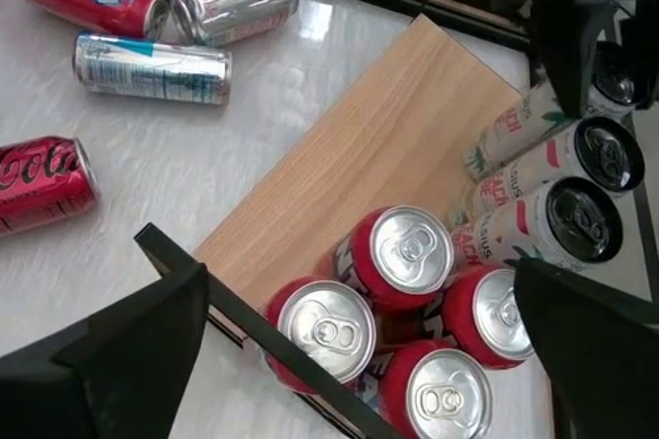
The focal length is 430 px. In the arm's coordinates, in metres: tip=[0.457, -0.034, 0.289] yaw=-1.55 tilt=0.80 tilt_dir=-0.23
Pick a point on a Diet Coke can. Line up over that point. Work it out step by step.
Diet Coke can: at (317, 312)
Spot straight below the gripper: (286, 340)
Error right in the image ≈ 0.018 m
Error up in the image ≈ 0.018 m
Image right, in the arm's axes = (cos(yaw), sin(yaw)) = (cos(-1.55), sin(-1.55)) = (0.021, -1.000)
Image up, in the arm's axes = (-sin(yaw), cos(yaw)) = (1.000, 0.021)
Move = error right * image right + error up * image up = 0.018 * (0.021, -1.000) + 0.018 * (1.000, 0.021) = (0.018, -0.018) m
Target = tip + move = (0.457, -0.034) + (0.018, -0.018) = (0.475, -0.052) m
Distance to move = sqrt(0.018^2 + (-0.018)^2) = 0.025 m
Lined up already (within 0.02 m)? 0.025 >= 0.02, so no
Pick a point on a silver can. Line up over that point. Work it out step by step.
Silver can: at (125, 66)
Spot straight below the gripper: (286, 340)
Error right in the image ≈ -0.130 m
Error up in the image ≈ 0.240 m
Image right, in the arm's axes = (cos(yaw), sin(yaw)) = (cos(-1.55), sin(-1.55)) = (0.021, -1.000)
Image up, in the arm's axes = (-sin(yaw), cos(yaw)) = (1.000, 0.021)
Move = error right * image right + error up * image up = -0.130 * (0.021, -1.000) + 0.240 * (1.000, 0.021) = (0.237, 0.135) m
Target = tip + move = (0.457, -0.034) + (0.237, 0.135) = (0.694, 0.101) m
Distance to move = sqrt(0.237^2 + 0.135^2) = 0.273 m
Lined up already (within 0.02 m)? 0.273 >= 0.02, so no
